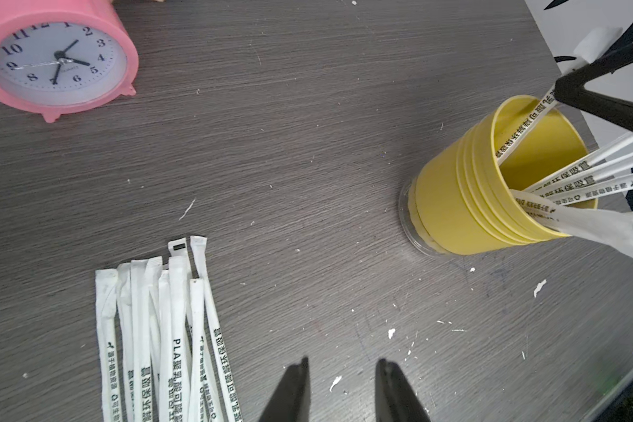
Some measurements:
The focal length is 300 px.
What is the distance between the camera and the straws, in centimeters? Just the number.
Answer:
25.9
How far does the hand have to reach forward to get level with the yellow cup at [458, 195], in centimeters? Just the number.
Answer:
17.4
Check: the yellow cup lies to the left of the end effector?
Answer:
No
